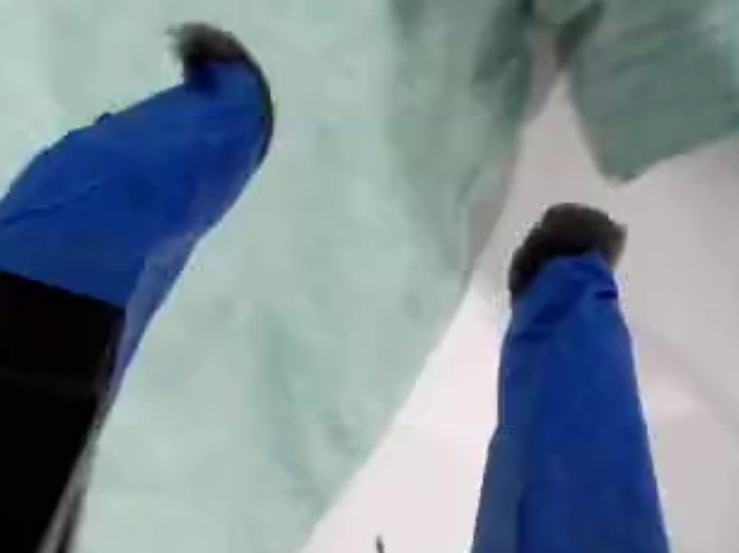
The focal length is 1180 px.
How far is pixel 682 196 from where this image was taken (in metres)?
0.231

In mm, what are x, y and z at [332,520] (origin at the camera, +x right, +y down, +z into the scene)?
(-10, 66, 319)

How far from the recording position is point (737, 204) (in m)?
0.226

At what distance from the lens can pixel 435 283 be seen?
10.58 inches

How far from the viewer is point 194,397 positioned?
326 mm

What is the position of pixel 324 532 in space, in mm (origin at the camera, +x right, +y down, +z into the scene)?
(-12, 70, 322)

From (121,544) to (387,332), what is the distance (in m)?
0.130

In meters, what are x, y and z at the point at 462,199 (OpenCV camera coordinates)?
(0.020, -0.017, 0.257)

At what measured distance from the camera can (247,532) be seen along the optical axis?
33.5 cm

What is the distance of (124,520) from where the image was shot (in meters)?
0.358

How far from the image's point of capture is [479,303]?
0.270 metres

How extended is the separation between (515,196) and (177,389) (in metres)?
0.122

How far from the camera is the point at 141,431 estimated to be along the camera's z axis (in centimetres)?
34.1

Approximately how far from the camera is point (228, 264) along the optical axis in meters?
0.299

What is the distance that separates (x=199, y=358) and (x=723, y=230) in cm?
14.8
